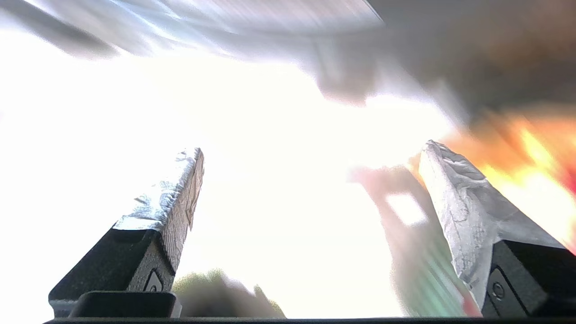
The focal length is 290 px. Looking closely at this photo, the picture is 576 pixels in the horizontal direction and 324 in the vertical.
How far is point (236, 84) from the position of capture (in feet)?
2.119

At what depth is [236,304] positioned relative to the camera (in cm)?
64.6

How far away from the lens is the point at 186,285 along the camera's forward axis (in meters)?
0.648
